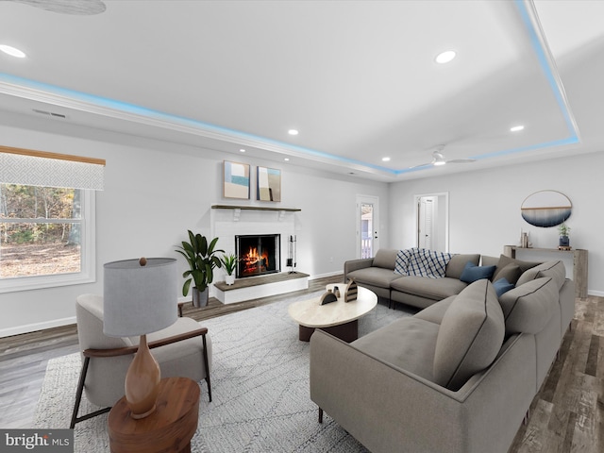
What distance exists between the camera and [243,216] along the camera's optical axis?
15.4ft

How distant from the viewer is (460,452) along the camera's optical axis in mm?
941

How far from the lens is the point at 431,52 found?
2.05 metres

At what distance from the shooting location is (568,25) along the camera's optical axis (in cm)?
170

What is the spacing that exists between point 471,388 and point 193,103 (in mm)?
3435

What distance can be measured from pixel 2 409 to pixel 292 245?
4121 millimetres

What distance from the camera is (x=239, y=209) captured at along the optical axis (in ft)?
14.9

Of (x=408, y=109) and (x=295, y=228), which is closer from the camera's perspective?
(x=408, y=109)

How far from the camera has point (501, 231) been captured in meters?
5.50

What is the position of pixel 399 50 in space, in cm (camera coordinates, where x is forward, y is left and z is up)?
(204, -77, 139)

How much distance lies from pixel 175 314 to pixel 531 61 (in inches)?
128

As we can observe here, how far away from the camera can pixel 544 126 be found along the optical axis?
11.8 ft

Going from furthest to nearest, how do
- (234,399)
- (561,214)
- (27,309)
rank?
1. (561,214)
2. (27,309)
3. (234,399)

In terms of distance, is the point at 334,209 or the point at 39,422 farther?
the point at 334,209

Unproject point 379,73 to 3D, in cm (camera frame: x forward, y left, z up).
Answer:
(235, -71, 139)

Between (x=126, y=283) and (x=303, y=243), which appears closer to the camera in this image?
(x=126, y=283)

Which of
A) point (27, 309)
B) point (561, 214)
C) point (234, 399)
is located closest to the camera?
point (234, 399)

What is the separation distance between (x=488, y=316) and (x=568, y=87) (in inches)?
106

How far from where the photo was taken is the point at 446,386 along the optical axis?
3.99 feet

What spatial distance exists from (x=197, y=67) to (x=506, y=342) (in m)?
3.01

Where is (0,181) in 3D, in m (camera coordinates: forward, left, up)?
(2.80, 3.28, 0.49)

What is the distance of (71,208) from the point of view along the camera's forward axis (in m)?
3.30

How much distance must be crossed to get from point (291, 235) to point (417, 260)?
95.2 inches
